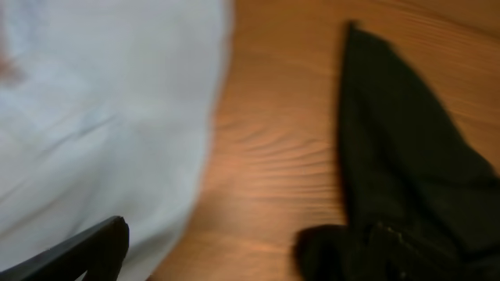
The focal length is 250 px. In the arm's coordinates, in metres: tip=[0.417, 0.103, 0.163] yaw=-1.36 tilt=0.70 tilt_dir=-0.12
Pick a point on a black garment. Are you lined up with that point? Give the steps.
Black garment: pixel (407, 151)
Spot straight below the gripper: (205, 206)
Error right in the image ≈ 0.259 m
Error up in the image ≈ 0.067 m
Image right, in the arm's axes = (cos(yaw), sin(yaw)) = (cos(-1.36), sin(-1.36)) = (0.209, -0.978)
Image up, in the arm's axes = (-sin(yaw), cos(yaw)) = (0.978, 0.209)
Move = error right × image right + error up × image up = 0.259 × (0.209, -0.978) + 0.067 × (0.978, 0.209) = (0.120, -0.239) m
New position = tip + move = (0.417, 0.103) + (0.120, -0.239) = (0.537, -0.136) m
Distance to move = √(0.120² + (-0.239)²) = 0.267 m
Lined up (within 0.02 m)? 0.267 ≥ 0.02, so no
